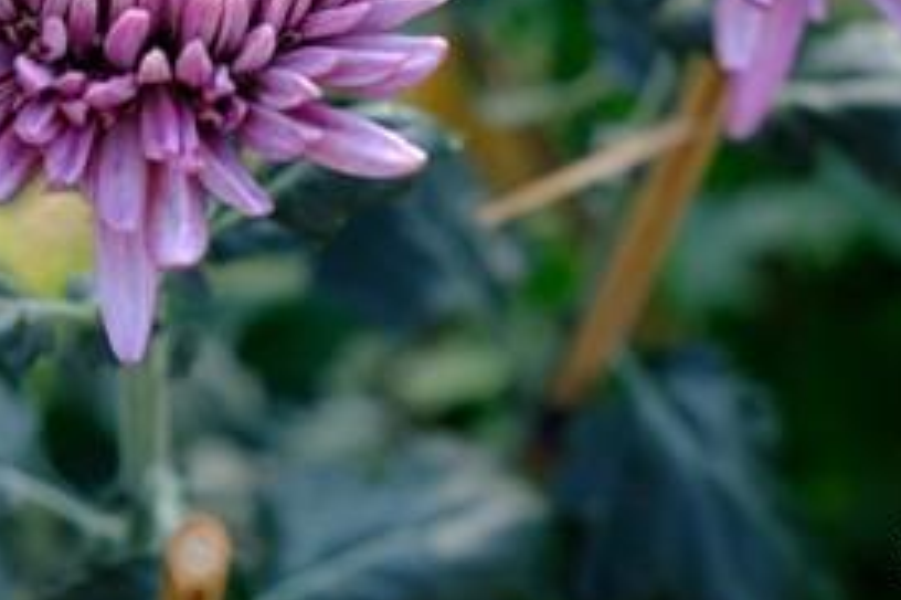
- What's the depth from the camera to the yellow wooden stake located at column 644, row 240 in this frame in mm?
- 567 millimeters
